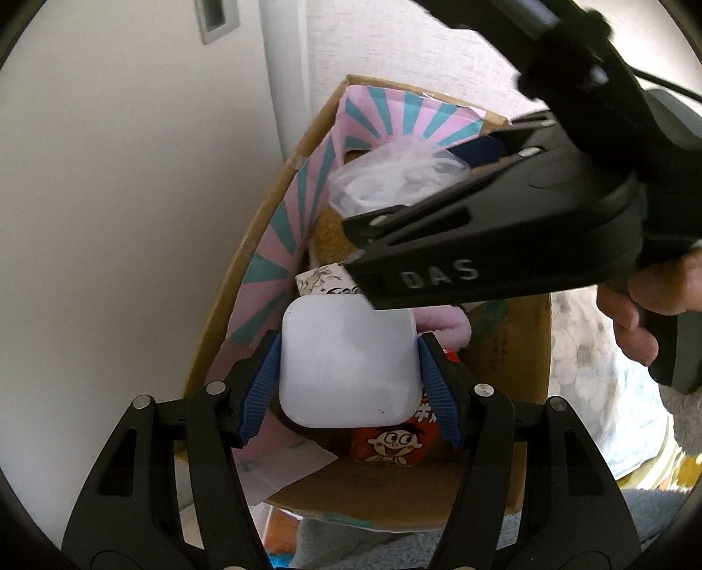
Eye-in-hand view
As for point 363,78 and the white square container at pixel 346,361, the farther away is point 363,78.
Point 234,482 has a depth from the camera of 4.7 centimetres.
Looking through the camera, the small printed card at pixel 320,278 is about 15.9 centimetres away.
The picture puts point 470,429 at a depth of 6.5 centimetres.
